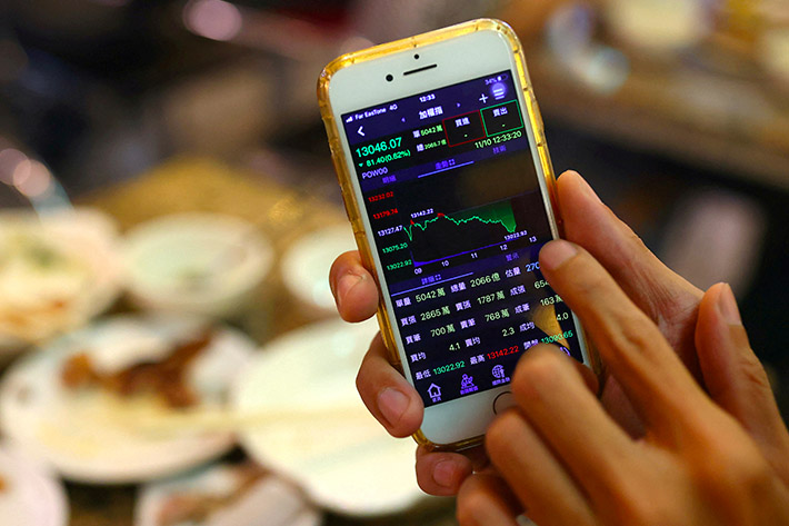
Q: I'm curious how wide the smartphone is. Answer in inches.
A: 2.7 in
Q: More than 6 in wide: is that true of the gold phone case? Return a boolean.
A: false
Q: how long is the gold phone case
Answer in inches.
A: 5.5 in
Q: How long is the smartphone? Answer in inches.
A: 5.4 in
